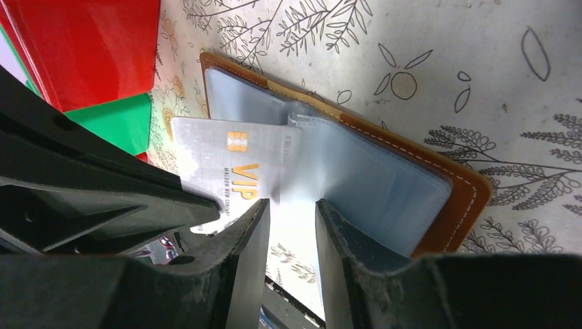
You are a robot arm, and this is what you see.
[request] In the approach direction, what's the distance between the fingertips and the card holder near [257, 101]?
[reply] 3.5 centimetres more.
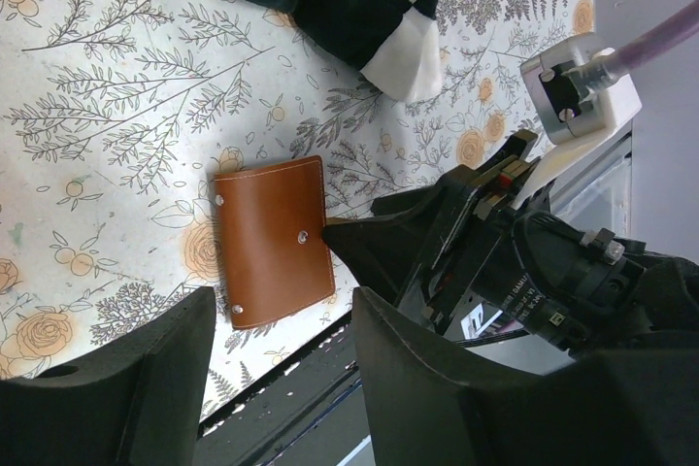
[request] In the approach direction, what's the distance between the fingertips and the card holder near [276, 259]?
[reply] 8.5 centimetres more.
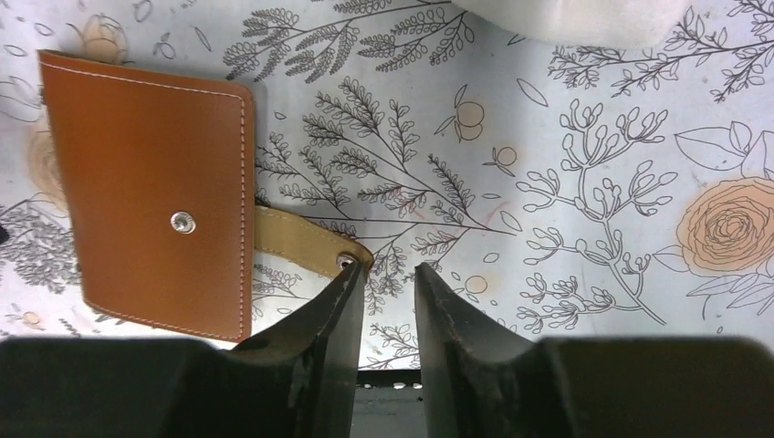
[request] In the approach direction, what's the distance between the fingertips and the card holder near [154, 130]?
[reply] 3.4 centimetres more.
